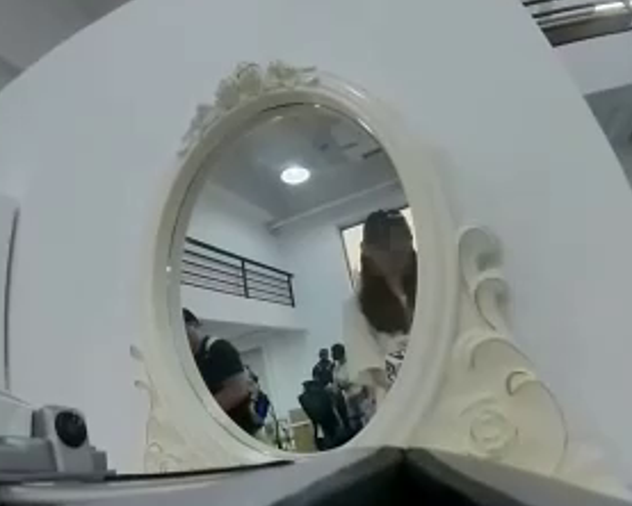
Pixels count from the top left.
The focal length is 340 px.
Checking the spot at 569,10 against the spot at 541,192, the farther from the camera turns out to be the spot at 569,10.
Checking the spot at 560,128 against the spot at 592,226, the farther from the camera turns out to be the spot at 560,128.
In camera coordinates, the spot at 471,208 has a depth of 40.5 cm.
